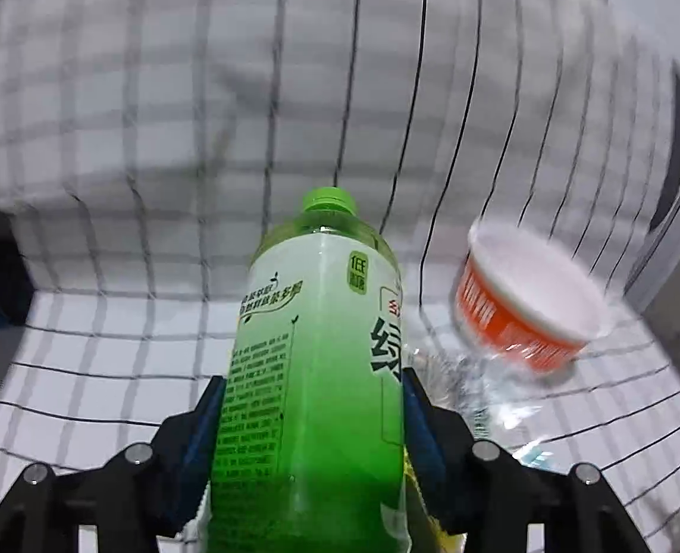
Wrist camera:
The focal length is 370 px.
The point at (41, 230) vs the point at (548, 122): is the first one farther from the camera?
Nope

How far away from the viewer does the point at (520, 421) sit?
24.1 cm

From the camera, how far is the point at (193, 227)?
25.4 cm

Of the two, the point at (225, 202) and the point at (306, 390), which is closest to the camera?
The point at (306, 390)

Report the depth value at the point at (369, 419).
9.5 cm

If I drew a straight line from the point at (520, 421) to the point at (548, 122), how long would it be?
25.3 cm

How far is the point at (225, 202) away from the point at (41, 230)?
15.9 cm

